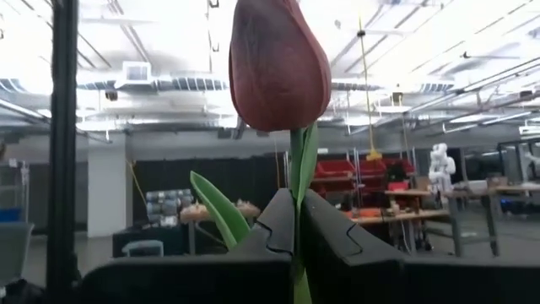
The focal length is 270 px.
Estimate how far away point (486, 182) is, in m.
3.433
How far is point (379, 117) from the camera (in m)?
5.158
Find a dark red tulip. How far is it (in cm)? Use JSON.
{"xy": [278, 62], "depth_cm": 8.8}
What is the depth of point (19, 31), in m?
3.176
